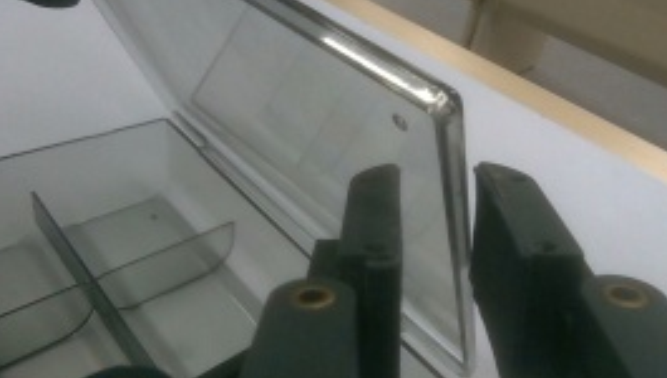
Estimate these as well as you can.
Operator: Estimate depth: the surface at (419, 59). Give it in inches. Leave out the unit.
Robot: 18.8
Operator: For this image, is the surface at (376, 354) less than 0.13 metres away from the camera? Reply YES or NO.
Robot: YES
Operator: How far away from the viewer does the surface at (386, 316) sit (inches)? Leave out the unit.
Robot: 3.0
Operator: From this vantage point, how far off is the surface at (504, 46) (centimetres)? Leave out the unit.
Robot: 186.2
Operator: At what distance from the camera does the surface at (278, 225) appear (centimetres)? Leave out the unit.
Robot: 21.8
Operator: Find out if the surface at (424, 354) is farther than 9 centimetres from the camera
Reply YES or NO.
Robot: YES
